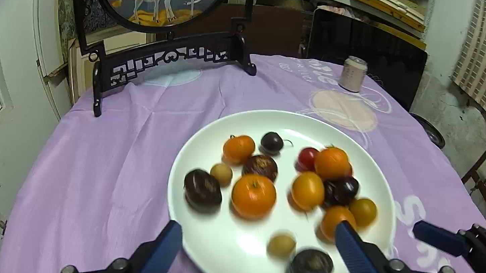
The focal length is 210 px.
Please report the distance between the lens and the tan longan located at (281,246). (in m)
0.171 meters
the tan longan located at (281,246), width
(in m)
0.024 meters
Estimate the distance from the camera to the white plate located at (196,150). (in m)
0.232 meters
